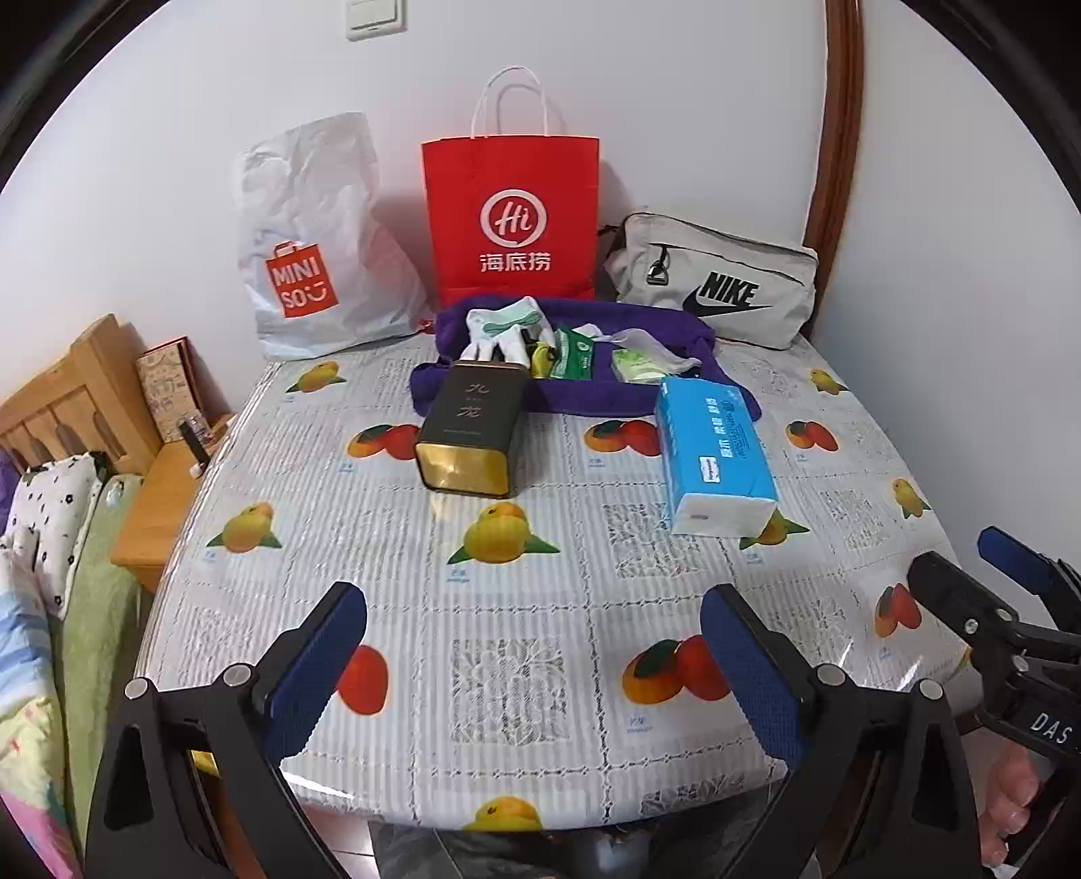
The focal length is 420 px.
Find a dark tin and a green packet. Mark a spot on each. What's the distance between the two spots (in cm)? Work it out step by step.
Dark tin: at (473, 426), depth ≈ 33.4 cm
Green packet: at (574, 351), depth ≈ 49.0 cm
Offset in the image plane ≈ 14.6 cm
Depth offset = 49.0 - 33.4 = 15.6 cm
Total distance = sqrt(offset in the image plane^2 + depth offset^2) = sqrt(14.6^2 + 15.6^2) = 21.4 cm
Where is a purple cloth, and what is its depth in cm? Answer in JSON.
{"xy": [594, 399], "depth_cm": 42.5}
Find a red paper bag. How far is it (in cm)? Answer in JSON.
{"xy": [509, 216], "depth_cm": 47.4}
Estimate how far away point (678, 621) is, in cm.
28.5
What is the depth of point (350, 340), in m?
0.505
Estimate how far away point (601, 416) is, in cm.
43.8
